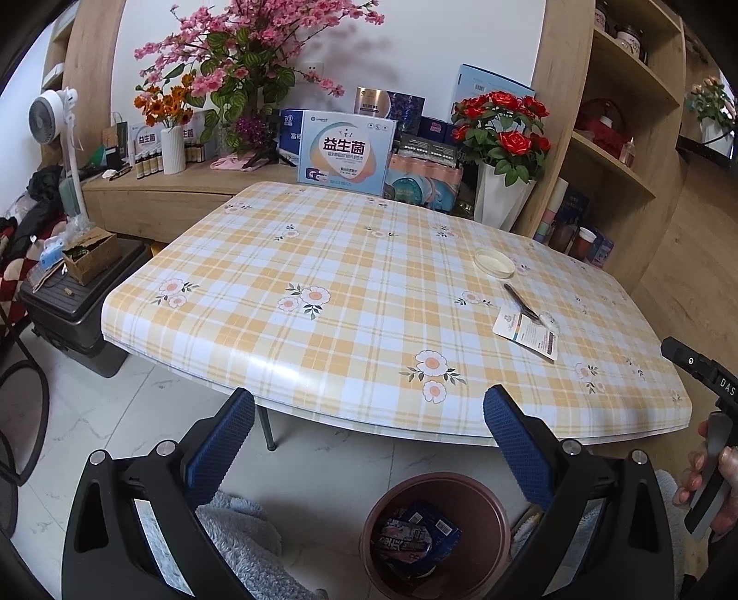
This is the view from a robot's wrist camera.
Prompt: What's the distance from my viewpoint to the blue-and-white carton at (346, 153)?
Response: about 73.0 centimeters

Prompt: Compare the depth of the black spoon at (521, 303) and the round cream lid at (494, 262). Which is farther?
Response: the round cream lid

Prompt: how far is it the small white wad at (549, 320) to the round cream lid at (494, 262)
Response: about 18.3 centimeters

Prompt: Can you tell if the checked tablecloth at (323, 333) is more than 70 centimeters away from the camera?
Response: no

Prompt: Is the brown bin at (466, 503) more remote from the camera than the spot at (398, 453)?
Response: no

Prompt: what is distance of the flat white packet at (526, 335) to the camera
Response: about 36.1 centimeters

